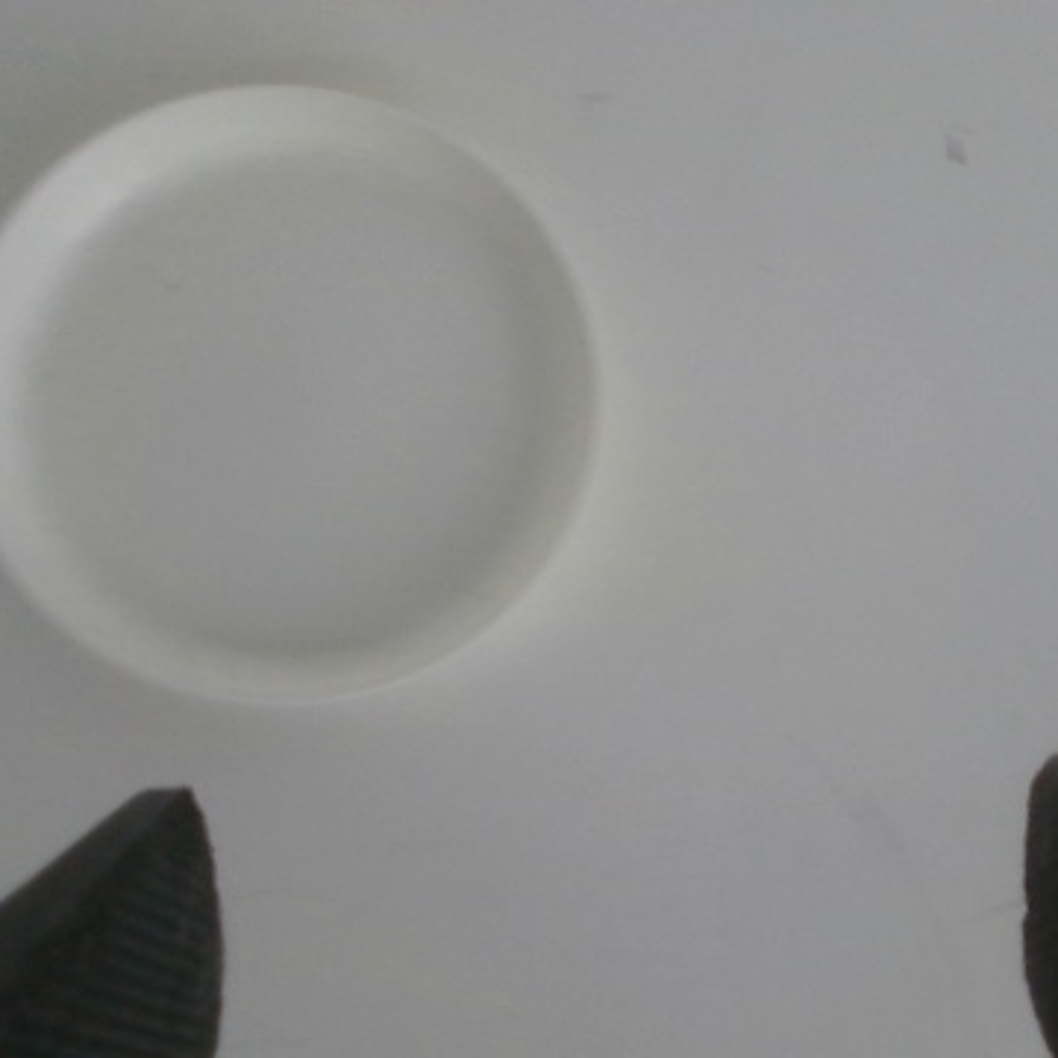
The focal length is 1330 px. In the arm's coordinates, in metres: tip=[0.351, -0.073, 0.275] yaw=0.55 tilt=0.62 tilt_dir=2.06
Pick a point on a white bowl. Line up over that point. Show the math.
White bowl: at (271, 383)
Where the gripper would land: (582, 875)
Offset right in the picture ≈ -0.088 m
Offset up in the picture ≈ 0.143 m
Picture right, in the arm's axes = (cos(yaw), sin(yaw)) = (cos(0.55), sin(0.55)) = (0.853, 0.523)
Picture up, in the arm's axes = (-sin(yaw), cos(yaw)) = (-0.523, 0.853)
Move = offset right × picture right + offset up × picture up = -0.088 × (0.853, 0.523) + 0.143 × (-0.523, 0.853) = (-0.150, 0.076) m
New position = tip + move = (0.351, -0.073) + (-0.150, 0.076) = (0.201, 0.003) m
Distance to move = √((-0.150)² + 0.076²) = 0.168 m
Already lined up (within 0.02 m)? 0.168 ≥ 0.02, so no
